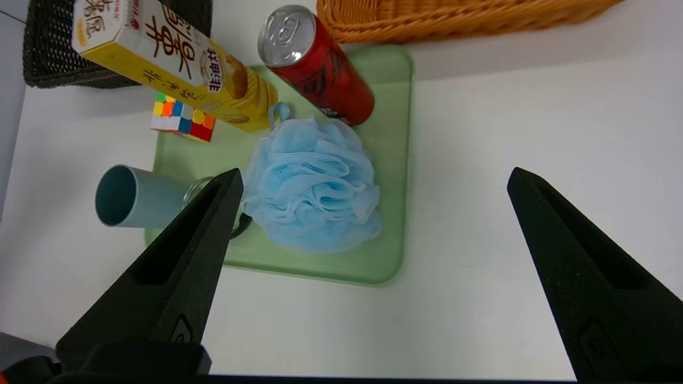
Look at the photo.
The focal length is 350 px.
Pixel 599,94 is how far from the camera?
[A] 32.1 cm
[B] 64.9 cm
A
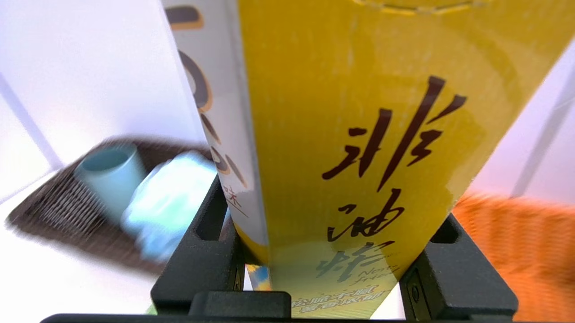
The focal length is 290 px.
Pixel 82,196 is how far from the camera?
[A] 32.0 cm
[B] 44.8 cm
B
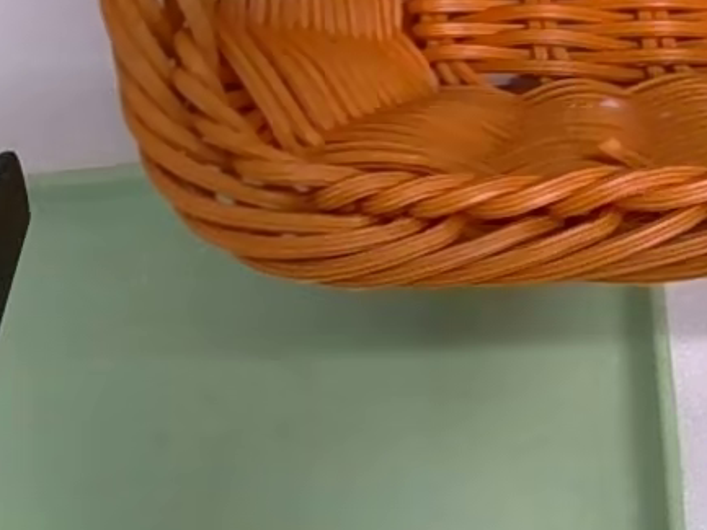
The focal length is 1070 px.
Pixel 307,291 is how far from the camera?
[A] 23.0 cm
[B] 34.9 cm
A
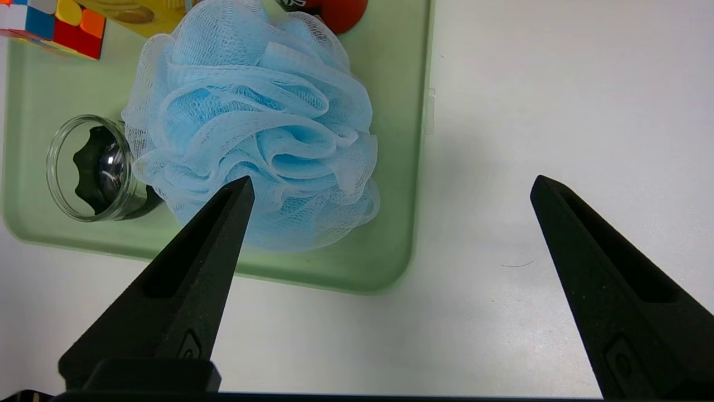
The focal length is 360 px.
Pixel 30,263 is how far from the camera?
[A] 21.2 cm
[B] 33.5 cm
B
